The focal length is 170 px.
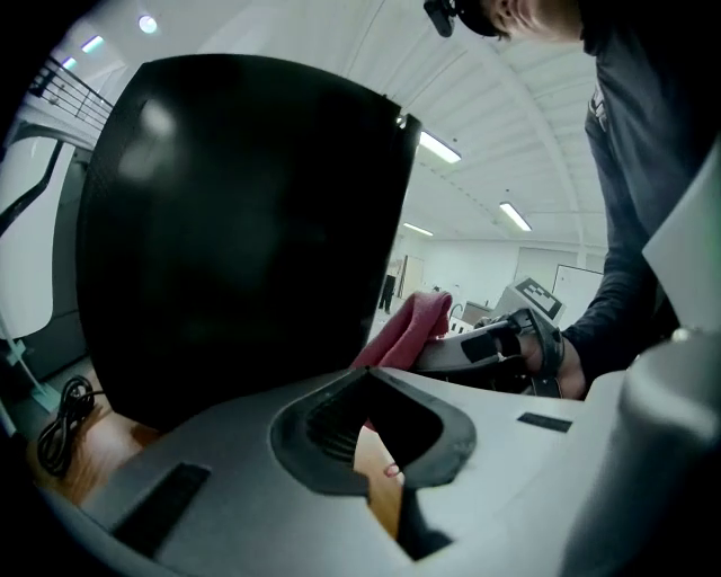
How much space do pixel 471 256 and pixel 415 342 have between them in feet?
18.724

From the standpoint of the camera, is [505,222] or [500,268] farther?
[500,268]

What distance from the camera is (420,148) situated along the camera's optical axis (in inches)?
80.56

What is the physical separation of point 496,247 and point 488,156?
3.379 metres

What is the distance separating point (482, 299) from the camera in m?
4.370

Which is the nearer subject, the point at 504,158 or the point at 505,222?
the point at 504,158

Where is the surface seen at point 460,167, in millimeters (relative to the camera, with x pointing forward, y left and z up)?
(2156, -1492, 1817)

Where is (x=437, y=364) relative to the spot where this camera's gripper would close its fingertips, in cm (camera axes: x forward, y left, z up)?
(1.2, -5.0, -1.1)

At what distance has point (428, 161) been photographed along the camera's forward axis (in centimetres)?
231.0

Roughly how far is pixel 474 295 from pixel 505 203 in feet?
10.215

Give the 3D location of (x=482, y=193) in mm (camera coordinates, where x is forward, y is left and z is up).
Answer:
(2612, -2220, 1699)

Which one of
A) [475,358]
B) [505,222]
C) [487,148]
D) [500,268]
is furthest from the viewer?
[500,268]

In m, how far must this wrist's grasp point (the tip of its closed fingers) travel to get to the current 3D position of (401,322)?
0.046

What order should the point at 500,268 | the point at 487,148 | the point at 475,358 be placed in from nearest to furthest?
the point at 475,358, the point at 487,148, the point at 500,268

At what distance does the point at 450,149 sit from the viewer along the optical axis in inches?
60.21

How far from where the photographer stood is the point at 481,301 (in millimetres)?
4386

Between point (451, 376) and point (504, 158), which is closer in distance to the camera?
point (451, 376)

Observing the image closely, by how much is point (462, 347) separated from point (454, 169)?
125.40 inches

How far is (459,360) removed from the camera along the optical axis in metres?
0.119

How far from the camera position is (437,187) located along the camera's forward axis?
2686mm

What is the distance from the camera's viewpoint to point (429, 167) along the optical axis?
8.014 feet

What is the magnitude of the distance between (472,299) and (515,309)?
17.853 ft

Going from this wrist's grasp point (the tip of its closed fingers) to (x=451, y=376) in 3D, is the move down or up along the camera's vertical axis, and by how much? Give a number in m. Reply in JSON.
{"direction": "down", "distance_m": 0.021}

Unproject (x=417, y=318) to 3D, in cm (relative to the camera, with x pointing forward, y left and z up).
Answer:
(12.9, -4.1, -2.7)

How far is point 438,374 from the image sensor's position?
0.388 feet

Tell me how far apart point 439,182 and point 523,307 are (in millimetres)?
3340
